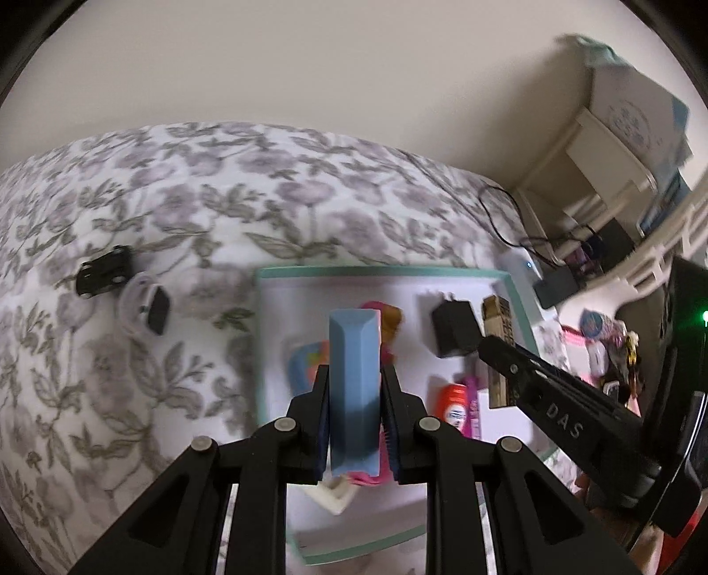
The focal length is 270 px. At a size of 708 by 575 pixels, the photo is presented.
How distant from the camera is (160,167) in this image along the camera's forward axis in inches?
9.91

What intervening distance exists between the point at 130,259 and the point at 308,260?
0.170 meters

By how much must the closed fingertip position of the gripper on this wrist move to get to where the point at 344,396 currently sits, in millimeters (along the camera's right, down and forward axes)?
(-2, -3, -40)

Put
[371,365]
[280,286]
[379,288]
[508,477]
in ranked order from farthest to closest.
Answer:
[379,288]
[280,286]
[371,365]
[508,477]

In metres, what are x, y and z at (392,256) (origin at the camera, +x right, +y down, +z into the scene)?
(0.042, -0.052, 0.288)

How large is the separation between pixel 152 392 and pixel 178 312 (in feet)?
0.237

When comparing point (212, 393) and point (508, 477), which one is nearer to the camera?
point (508, 477)

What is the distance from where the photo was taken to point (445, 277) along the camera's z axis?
0.904 feet

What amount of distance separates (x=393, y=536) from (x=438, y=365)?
0.528ft

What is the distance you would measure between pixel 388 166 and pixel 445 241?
5.78 inches

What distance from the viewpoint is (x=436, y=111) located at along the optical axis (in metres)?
0.356

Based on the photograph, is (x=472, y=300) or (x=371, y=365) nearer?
(x=371, y=365)

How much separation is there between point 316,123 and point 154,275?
332mm

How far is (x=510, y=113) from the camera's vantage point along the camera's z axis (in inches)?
13.65

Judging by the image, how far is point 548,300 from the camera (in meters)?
0.287

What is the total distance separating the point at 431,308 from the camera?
269mm

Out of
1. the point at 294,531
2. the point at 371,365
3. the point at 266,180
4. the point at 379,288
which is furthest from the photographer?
the point at 266,180

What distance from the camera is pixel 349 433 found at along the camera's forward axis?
8.9 centimetres

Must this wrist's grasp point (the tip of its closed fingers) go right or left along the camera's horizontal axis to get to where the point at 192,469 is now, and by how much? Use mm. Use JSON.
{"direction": "left", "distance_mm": 42}

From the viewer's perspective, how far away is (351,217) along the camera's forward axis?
0.294 m

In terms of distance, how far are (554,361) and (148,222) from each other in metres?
0.537

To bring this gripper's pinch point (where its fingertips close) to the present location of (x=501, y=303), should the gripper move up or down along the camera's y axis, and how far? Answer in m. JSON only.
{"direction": "up", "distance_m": 0.035}

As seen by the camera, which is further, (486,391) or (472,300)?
(472,300)

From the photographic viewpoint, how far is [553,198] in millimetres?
524

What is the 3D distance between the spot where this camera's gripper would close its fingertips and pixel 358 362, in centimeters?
4.1

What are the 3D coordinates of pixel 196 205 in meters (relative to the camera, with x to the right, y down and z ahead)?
(-0.169, -0.107, 0.245)

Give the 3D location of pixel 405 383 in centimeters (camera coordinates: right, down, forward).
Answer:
(4.6, 6.9, 22.7)
